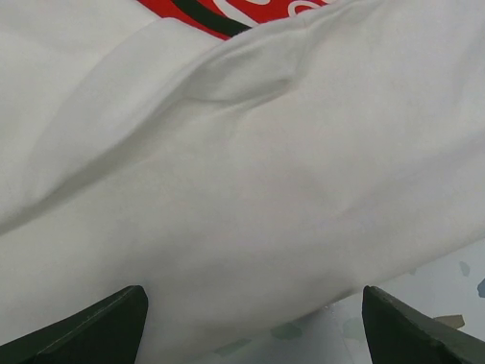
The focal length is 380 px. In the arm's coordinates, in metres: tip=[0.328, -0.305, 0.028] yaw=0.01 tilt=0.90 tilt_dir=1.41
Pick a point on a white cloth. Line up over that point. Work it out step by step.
White cloth: pixel (261, 173)
Going straight down, the gripper lands at: (247, 291)
Offset right in the picture ≈ 0.006 m
Offset up in the picture ≈ 0.051 m
Picture right, in the arm's axes = (cos(yaw), sin(yaw)) = (cos(0.01), sin(0.01)) = (1.000, 0.010)
Picture up, in the arm's axes = (-sin(yaw), cos(yaw)) = (-0.010, 1.000)
Move = offset right × picture right + offset up × picture up = 0.006 × (1.000, 0.010) + 0.051 × (-0.010, 1.000) = (0.005, 0.051) m
Goal = tip + move = (0.328, -0.305) + (0.005, 0.051) = (0.333, -0.254) m
Distance to move = √(0.005² + 0.051²) = 0.051 m
Already lined up (within 0.02 m)? 0.051 ≥ 0.02, so no
